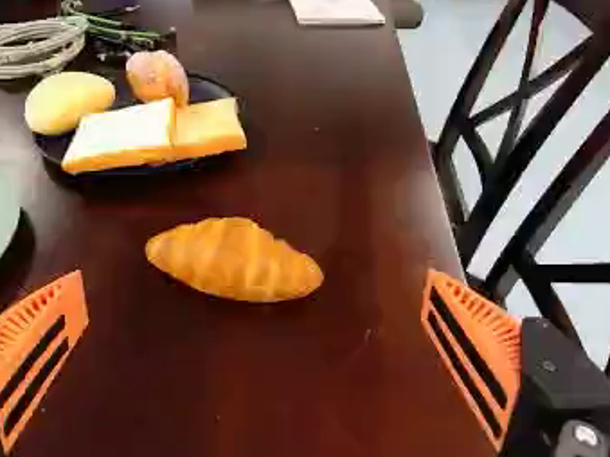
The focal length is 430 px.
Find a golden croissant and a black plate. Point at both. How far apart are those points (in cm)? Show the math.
Golden croissant: at (231, 259), depth ~ 32.0 cm
Black plate: at (204, 89), depth ~ 58.9 cm
Difference across the image ~ 19.9 cm
Depth difference = 58.9 - 32.0 = 26.9 cm
Total distance = sqrt(difference across the image**2 + depth difference**2) = sqrt(19.9**2 + 26.9**2) = 33.5 cm
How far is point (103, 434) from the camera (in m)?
0.254
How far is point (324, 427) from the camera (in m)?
0.259
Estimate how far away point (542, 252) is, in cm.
137.0
